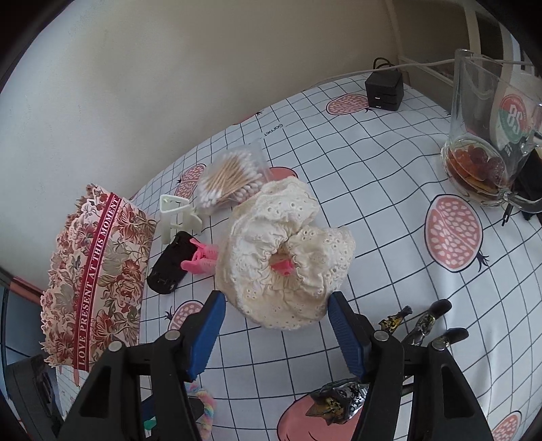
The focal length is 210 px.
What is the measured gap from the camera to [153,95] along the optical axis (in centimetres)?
28.1

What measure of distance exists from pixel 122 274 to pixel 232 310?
0.15 meters

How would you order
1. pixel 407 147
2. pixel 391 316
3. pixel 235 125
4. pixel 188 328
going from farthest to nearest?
pixel 235 125 → pixel 407 147 → pixel 391 316 → pixel 188 328

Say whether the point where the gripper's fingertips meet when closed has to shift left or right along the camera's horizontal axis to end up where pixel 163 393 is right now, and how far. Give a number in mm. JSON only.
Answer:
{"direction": "left", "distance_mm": 35}

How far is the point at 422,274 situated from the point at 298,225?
0.330 feet

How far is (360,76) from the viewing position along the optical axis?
0.850 ft

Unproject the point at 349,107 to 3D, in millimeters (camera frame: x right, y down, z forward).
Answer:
(100, -172, 225)

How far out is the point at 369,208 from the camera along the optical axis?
0.16 m

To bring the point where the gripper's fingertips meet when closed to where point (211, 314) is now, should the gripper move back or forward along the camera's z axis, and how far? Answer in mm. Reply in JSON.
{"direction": "back", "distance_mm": 40}

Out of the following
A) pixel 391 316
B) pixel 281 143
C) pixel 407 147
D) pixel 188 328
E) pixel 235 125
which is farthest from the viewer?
pixel 235 125

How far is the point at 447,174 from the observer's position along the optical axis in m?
0.14

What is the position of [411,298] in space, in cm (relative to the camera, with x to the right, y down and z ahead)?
(9.6, 4.4, 11.8)

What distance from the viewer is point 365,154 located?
0.602 ft

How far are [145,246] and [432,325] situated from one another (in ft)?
1.04

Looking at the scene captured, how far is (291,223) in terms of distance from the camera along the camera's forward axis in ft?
0.37

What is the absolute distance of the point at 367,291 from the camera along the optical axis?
5.25 inches

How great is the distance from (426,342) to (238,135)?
1.069 ft

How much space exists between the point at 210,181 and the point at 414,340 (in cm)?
23.0

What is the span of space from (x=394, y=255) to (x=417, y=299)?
0.04 metres

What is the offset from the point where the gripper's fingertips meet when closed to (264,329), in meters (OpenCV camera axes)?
(-0.009, 0.036, 0.019)

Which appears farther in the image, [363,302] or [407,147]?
[407,147]

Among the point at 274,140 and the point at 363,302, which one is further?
the point at 274,140

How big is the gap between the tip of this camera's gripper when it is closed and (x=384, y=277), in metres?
0.08

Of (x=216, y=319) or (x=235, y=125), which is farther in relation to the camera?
(x=235, y=125)

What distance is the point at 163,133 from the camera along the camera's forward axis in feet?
1.15

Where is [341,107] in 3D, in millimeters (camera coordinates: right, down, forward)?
(90, -174, 230)

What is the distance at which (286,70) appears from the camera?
292mm
